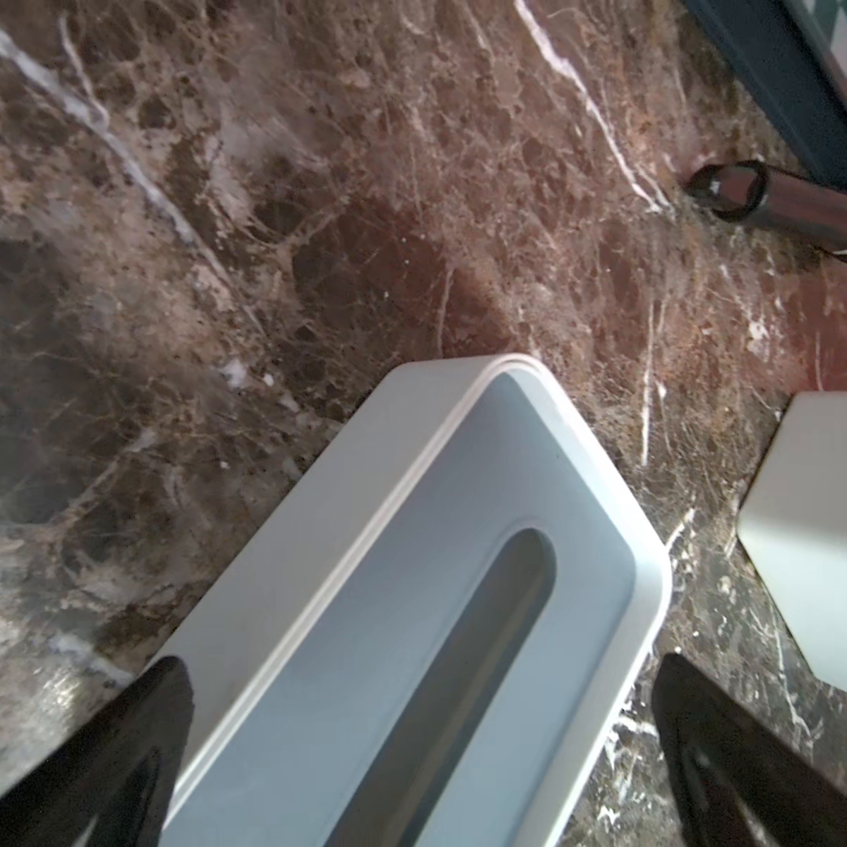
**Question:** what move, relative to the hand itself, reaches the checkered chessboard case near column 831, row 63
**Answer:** It's 0.24 meters to the right, 0.13 meters up and 0.27 meters forward.

